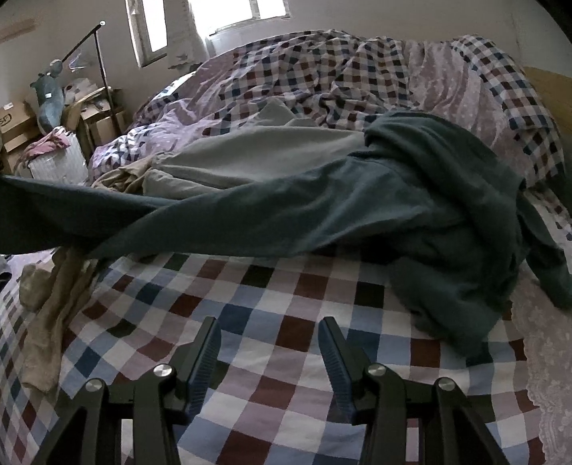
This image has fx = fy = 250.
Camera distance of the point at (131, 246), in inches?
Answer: 8.1 inches
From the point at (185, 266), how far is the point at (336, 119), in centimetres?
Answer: 46.0 centimetres
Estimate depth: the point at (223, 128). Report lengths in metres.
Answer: 0.563 metres
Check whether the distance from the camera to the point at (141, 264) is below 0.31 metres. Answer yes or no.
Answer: yes
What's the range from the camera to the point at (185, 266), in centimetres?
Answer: 23.6 centimetres
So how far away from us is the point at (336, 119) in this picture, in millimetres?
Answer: 513 millimetres
